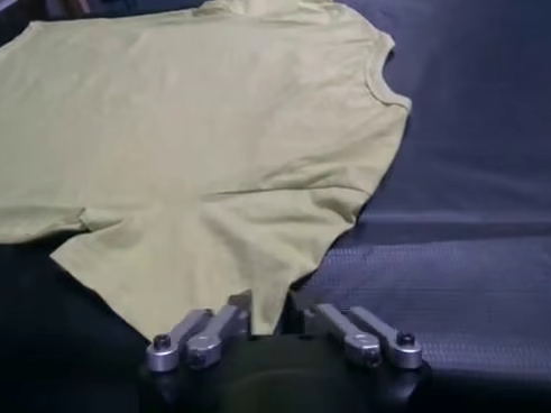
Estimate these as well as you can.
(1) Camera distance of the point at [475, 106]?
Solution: About 14.4 inches
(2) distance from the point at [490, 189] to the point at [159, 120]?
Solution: About 12.9 inches
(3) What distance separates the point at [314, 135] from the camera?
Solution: About 14.1 inches
